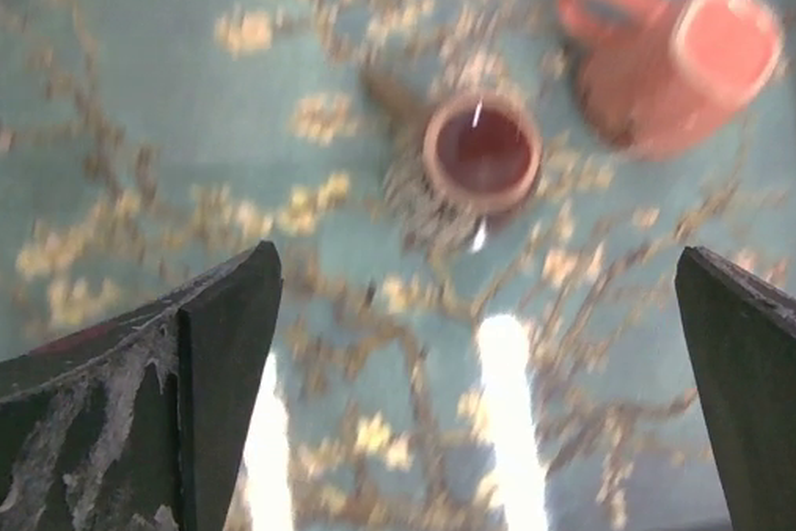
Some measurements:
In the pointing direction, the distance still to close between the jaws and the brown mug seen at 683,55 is 12 centimeters.
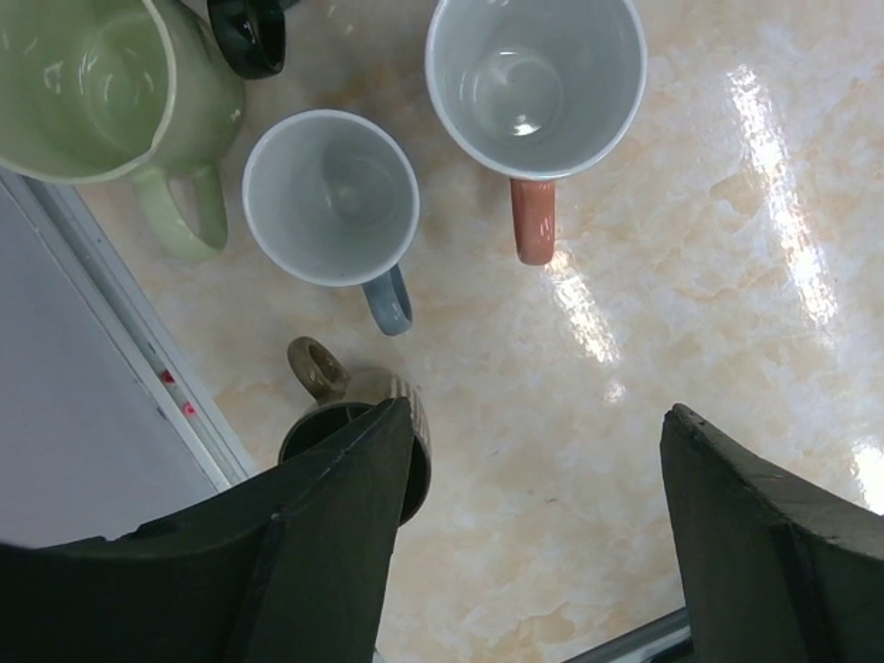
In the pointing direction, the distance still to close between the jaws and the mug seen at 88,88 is 21 centimeters.
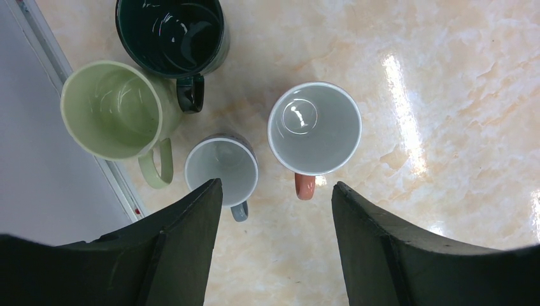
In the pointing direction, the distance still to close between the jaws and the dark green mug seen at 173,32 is 21 centimeters.
